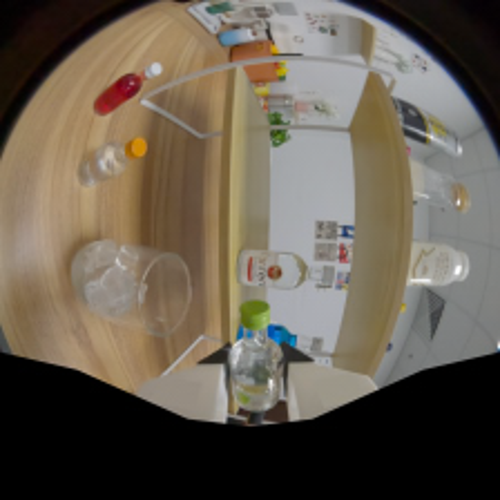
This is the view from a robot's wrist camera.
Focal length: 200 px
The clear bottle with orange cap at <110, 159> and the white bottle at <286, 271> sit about 19.6 cm from each other.
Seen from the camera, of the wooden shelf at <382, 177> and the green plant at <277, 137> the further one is the green plant.
